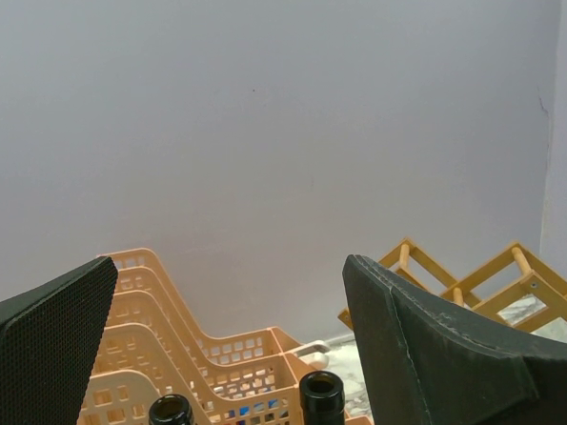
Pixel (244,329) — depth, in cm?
about 77.5 cm
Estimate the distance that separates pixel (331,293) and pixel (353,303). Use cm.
about 68.9 cm
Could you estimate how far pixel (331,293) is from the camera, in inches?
about 32.1 in
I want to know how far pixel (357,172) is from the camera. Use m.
about 0.767 m
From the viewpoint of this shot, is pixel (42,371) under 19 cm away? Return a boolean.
true
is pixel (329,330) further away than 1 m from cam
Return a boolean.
false
